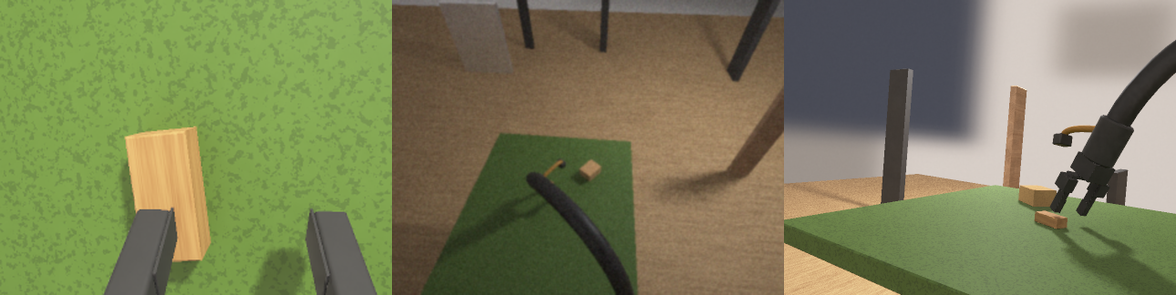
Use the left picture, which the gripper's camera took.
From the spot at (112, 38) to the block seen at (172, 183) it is 7.8 centimeters.
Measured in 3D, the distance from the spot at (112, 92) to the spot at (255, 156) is 7.9 centimeters.
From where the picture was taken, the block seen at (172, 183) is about 14.5 centimeters away.
